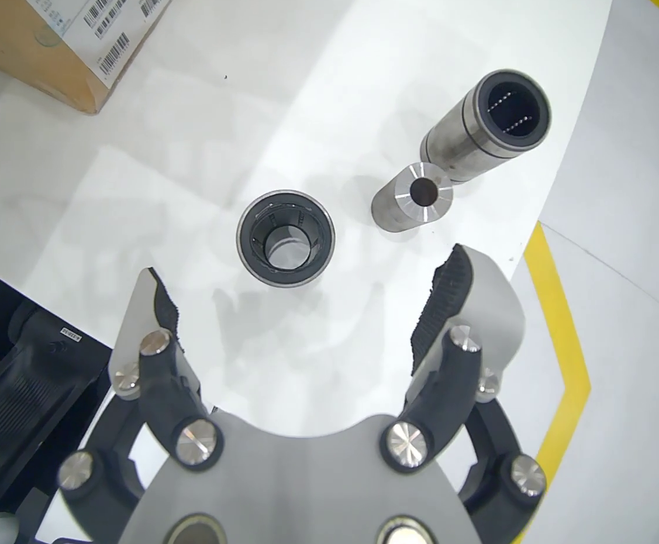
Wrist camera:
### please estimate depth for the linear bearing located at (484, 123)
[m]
about 0.152 m

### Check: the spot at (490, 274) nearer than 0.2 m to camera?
yes

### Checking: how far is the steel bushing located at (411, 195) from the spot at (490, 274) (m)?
about 0.096 m

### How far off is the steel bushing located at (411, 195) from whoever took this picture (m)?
about 0.174 m

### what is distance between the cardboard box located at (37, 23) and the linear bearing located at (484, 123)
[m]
about 0.255 m

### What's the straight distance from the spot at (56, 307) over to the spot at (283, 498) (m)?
about 0.234 m

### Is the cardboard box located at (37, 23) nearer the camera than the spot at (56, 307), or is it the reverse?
the cardboard box located at (37, 23)

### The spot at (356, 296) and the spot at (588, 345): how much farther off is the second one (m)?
about 0.677 m

